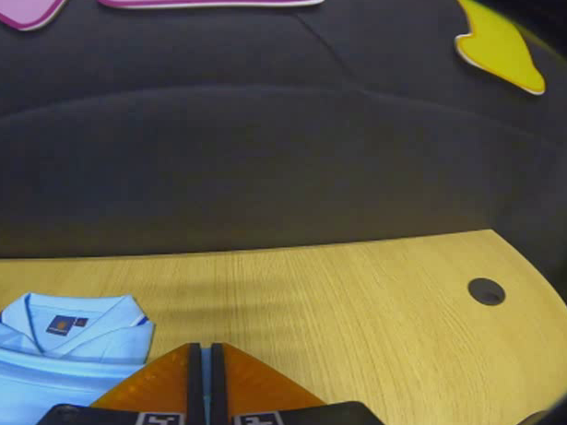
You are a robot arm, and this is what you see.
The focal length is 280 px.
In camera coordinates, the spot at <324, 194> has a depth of 11.8 in.
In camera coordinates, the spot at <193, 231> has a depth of 12.1 in.
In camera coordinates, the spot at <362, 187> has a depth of 11.9 in.
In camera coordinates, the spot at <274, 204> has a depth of 11.7 in.
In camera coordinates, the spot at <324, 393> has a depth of 7.1 in.
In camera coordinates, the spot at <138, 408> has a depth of 2.4 in.
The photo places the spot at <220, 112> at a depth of 8.1 in.
